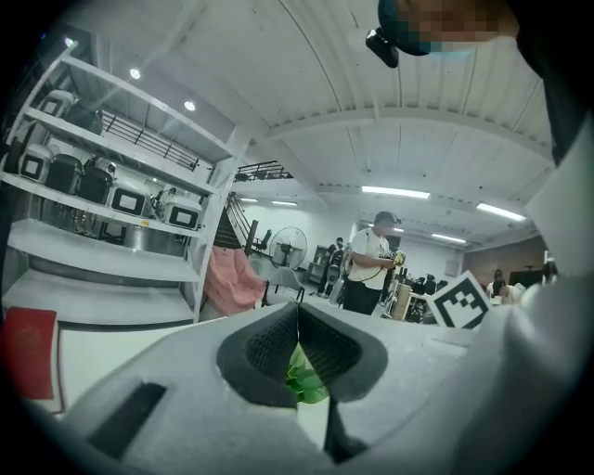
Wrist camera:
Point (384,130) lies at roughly 1.44 m from the camera.
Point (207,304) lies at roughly 1.54 m from the camera.
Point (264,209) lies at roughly 5.92 m from the camera.
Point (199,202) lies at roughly 1.48 m from the camera.
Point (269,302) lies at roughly 1.52 m from the camera.
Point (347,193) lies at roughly 3.35 m from the camera.
